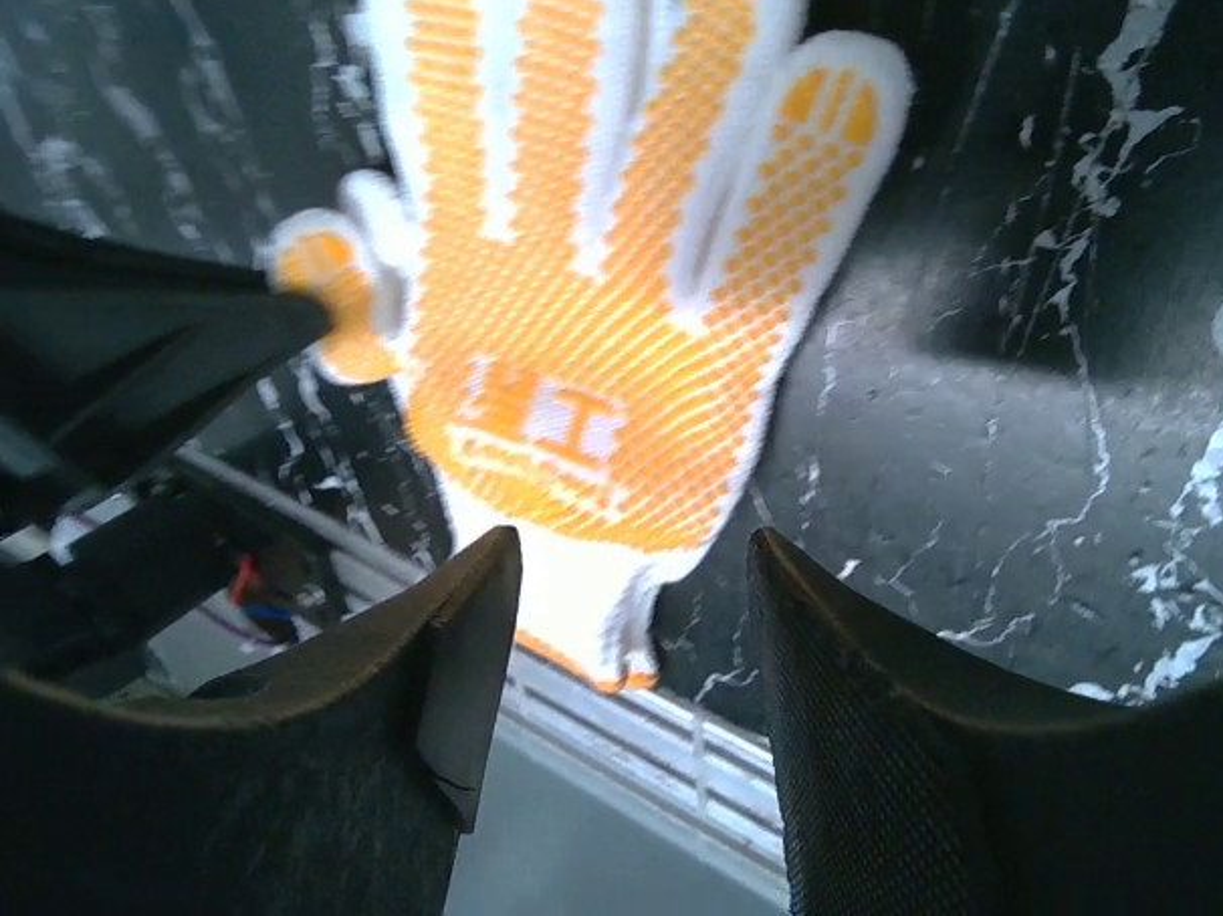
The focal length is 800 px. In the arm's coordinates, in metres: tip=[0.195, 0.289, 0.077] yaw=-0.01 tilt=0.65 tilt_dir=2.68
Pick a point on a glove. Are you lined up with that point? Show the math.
Glove: pixel (586, 279)
Where the gripper would land if lowered straight down: (767, 416)
Error right in the image ≈ -0.045 m
Error up in the image ≈ 0.027 m
Image right, in the arm's axes = (cos(yaw), sin(yaw)) = (cos(-0.01), sin(-0.01)) = (1.000, -0.010)
Image up, in the arm's axes = (-sin(yaw), cos(yaw)) = (0.010, 1.000)
Move = error right × image right + error up × image up = -0.045 × (1.000, -0.010) + 0.027 × (0.010, 1.000) = (-0.045, 0.027) m
Goal = tip + move = (0.195, 0.289) + (-0.045, 0.027) = (0.150, 0.316) m
Distance to move = √((-0.045)² + 0.027²) = 0.052 m
Lined up (within 0.02 m)? 0.052 ≥ 0.02, so no
